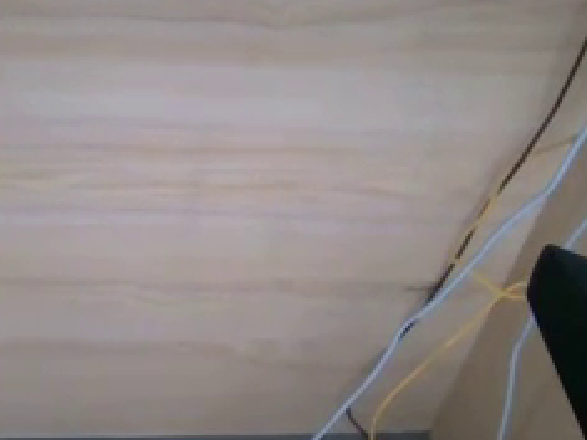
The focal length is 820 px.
Input: Can you tell how far the point at (461, 217) is from the camera?
Output: Roughly 104 centimetres.
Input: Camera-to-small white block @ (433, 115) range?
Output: This photo doesn't show any small white block.
Input: Find a pale wood back panel and give the pixel.
Output: (165, 212)
